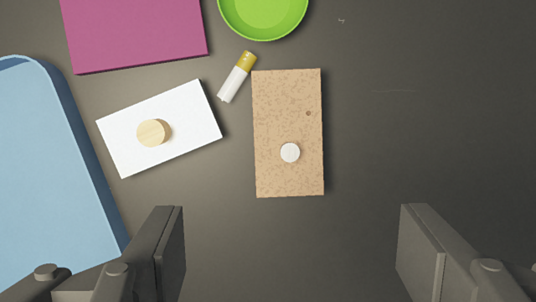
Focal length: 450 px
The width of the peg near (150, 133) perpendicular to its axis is 2.4 cm.
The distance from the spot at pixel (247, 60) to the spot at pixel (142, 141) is 11.9 cm.
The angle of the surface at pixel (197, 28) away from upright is 90 degrees.
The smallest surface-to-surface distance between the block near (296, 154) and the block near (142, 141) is 2.8 cm.
